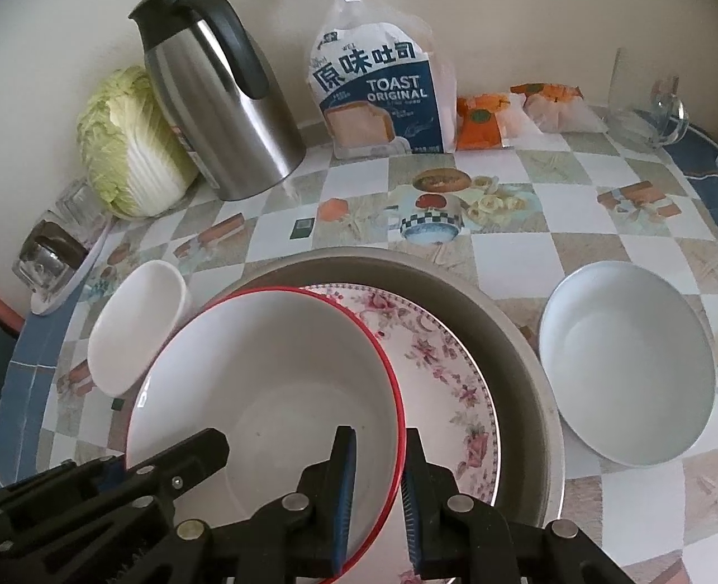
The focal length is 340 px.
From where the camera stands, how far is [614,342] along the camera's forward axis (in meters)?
0.16

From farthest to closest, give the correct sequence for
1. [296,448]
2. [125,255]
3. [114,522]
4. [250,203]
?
[125,255], [250,203], [296,448], [114,522]

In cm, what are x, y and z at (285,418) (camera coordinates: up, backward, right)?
(-6.0, -15.5, -3.6)

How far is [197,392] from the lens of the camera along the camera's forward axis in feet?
0.47

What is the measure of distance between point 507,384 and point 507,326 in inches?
1.06

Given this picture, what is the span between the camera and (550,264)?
227mm

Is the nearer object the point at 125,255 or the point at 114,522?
the point at 114,522

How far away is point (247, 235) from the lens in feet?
1.08

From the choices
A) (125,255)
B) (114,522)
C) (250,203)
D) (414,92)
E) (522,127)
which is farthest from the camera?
(125,255)

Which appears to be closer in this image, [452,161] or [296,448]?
[296,448]

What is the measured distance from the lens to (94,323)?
340 mm

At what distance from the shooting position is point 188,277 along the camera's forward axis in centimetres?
32.2

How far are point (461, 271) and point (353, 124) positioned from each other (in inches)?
7.31

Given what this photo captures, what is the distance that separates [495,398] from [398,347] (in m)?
0.06

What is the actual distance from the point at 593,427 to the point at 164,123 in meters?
0.49

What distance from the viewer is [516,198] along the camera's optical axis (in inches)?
10.66

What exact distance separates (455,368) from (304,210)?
0.754 feet

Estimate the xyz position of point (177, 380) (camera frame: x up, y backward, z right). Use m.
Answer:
(-0.036, -0.134, -0.081)

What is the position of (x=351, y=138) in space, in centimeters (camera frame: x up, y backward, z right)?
(15.9, -32.9, -0.9)

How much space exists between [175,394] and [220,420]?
0.102ft

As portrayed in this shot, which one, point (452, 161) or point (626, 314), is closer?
point (626, 314)

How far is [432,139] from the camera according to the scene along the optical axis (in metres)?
0.32

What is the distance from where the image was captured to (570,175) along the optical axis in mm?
275
